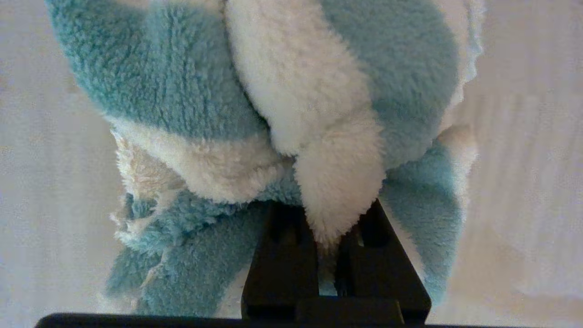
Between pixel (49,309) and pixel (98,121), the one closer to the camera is pixel (98,121).
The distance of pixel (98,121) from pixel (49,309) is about 5in.
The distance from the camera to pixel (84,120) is 6in.
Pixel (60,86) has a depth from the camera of 6in.
